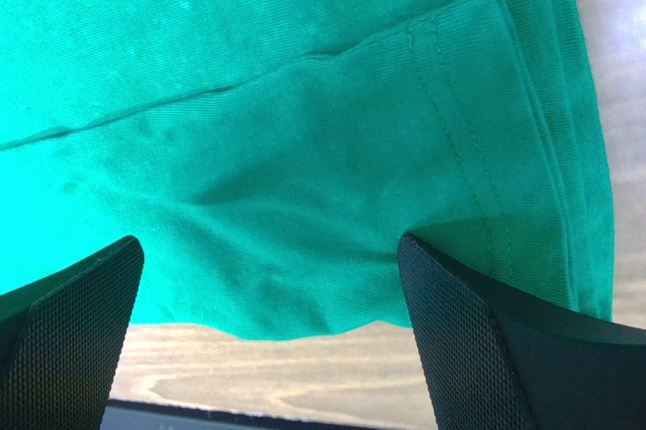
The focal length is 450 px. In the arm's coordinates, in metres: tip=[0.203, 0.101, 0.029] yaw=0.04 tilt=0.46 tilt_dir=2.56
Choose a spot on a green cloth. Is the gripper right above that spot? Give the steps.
Green cloth: pixel (260, 101)
Going straight down, the gripper lands at: (284, 222)
Gap right in the image ~ -0.008 m
Gap up in the image ~ 0.045 m
Image right, in the arm's axes = (cos(yaw), sin(yaw)) = (cos(0.04), sin(0.04)) = (0.999, 0.040)
Image up, in the arm's axes = (-sin(yaw), cos(yaw)) = (-0.040, 0.999)
Move = gap right * image right + gap up * image up = -0.008 * (0.999, 0.040) + 0.045 * (-0.040, 0.999) = (-0.010, 0.045) m
New position = tip + move = (0.203, 0.101) + (-0.010, 0.045) = (0.193, 0.146) m
Distance to move = sqrt((-0.010)**2 + 0.045**2) = 0.046 m
Lined up (within 0.02 m)? 0.046 >= 0.02, so no
